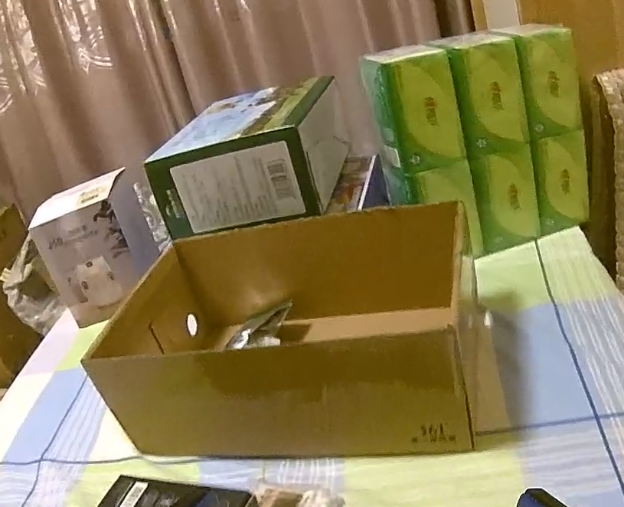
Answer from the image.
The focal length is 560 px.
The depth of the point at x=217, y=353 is 43.5cm.
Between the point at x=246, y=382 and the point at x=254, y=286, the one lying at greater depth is the point at x=254, y=286.
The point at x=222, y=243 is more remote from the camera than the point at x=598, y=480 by 27.0cm.
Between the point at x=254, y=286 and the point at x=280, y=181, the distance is 12.6cm.
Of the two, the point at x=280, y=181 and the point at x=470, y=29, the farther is the point at x=470, y=29.
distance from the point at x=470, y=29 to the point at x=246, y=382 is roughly 130.4cm
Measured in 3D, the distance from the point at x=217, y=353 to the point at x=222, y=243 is 22.5cm.
